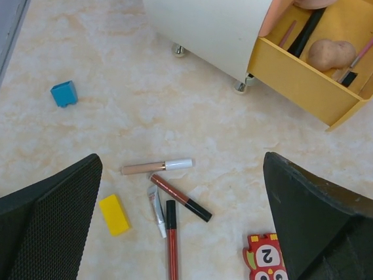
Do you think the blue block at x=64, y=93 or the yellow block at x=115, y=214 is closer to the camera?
The yellow block
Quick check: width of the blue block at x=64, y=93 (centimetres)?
4cm
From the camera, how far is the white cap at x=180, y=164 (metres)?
0.41m
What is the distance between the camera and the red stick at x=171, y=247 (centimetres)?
37cm
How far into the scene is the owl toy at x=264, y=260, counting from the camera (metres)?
0.35m
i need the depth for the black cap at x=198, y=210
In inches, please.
15in
